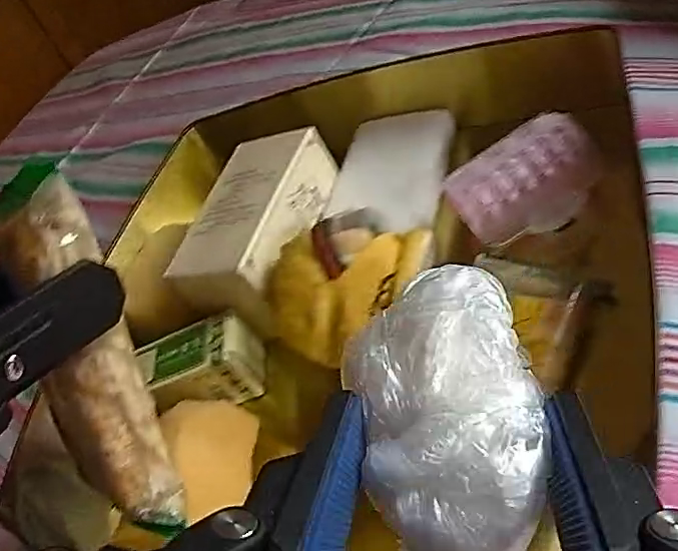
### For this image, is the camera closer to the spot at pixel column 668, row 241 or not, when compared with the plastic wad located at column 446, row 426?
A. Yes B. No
B.

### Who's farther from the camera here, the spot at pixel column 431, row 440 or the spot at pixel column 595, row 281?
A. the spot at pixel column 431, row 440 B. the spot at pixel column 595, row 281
B.

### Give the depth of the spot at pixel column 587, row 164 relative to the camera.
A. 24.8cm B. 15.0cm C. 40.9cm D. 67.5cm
A.

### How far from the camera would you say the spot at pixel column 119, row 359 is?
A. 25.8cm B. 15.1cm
B.

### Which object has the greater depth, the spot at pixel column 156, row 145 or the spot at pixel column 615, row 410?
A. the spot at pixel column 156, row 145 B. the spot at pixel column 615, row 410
A.

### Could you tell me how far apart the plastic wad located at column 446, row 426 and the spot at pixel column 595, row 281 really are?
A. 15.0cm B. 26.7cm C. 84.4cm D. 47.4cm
A.

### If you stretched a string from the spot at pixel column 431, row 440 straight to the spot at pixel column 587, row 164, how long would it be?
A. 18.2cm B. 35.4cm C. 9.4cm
A.

